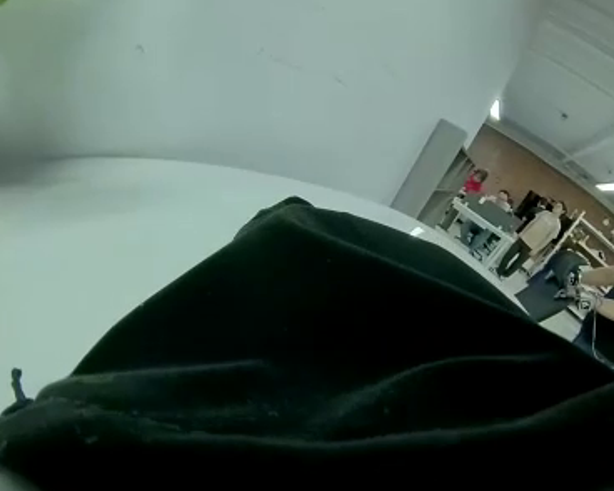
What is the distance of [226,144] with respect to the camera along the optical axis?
1.265 ft

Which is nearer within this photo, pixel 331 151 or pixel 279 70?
pixel 279 70

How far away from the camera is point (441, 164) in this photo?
96.9 cm

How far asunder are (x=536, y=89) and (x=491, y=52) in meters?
3.155

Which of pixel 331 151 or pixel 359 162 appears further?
pixel 359 162

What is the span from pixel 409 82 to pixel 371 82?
18.9 centimetres

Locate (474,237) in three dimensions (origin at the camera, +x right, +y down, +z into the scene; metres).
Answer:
(2.757, -0.144, 3.586)

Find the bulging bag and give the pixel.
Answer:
(354,366)

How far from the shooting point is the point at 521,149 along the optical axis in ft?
12.094

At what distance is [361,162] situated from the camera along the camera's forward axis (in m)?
0.712

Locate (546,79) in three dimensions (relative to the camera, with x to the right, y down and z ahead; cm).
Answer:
(298.4, -225.7, 202.7)

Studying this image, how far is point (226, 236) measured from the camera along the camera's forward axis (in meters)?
0.244

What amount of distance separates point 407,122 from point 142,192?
78.8cm

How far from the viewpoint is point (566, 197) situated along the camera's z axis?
133.89 inches

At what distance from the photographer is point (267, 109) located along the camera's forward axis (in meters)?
0.394

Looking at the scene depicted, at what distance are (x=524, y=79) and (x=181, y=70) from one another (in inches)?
171.97

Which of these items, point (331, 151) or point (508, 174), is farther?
point (508, 174)

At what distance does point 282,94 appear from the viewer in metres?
0.393
